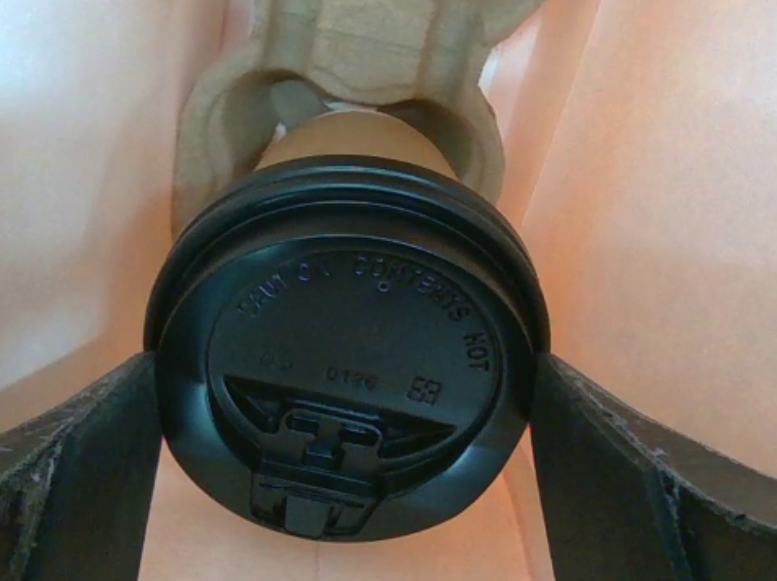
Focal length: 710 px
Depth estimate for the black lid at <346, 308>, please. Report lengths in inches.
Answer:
5.1
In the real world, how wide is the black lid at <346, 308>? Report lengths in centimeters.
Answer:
7.6
